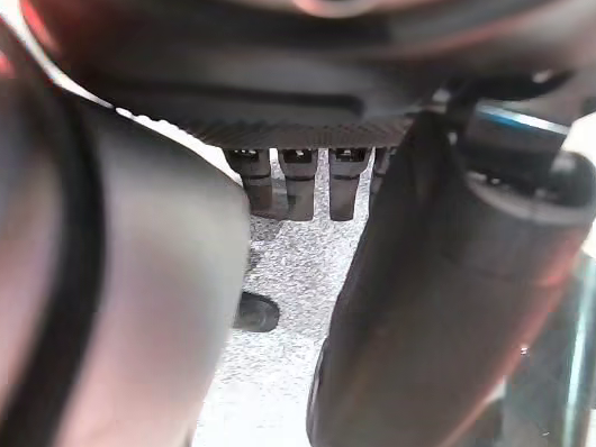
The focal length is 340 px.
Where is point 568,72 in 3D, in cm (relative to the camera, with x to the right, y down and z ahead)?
(4.0, -2.2, 5.0)

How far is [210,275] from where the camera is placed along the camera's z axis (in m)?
0.09

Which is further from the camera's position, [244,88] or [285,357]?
[285,357]

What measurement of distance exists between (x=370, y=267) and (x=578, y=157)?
0.04 metres

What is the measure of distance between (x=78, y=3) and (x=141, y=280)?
0.154 feet

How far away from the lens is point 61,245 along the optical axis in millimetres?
63

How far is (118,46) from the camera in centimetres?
5.5

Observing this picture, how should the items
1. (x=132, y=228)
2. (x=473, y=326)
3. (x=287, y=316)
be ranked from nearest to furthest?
(x=473, y=326) < (x=132, y=228) < (x=287, y=316)

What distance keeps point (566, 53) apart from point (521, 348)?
0.04 meters

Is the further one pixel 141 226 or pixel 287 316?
pixel 287 316

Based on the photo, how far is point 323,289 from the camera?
0.62m

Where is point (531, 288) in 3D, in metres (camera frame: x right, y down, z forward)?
(0.033, 0.009, 0.046)

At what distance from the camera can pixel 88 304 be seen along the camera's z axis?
0.06m

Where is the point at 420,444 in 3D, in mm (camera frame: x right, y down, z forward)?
(23, 41, 62)

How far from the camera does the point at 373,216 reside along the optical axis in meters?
0.06

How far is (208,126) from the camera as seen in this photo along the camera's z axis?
70 mm

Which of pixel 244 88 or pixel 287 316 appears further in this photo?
pixel 287 316

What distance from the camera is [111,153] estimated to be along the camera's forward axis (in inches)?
2.61

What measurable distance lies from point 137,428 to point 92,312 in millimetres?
27

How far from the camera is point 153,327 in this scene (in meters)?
0.07

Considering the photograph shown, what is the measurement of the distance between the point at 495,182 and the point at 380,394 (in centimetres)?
4.1

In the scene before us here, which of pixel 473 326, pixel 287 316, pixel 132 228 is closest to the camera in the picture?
pixel 473 326

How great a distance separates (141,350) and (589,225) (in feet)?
0.27
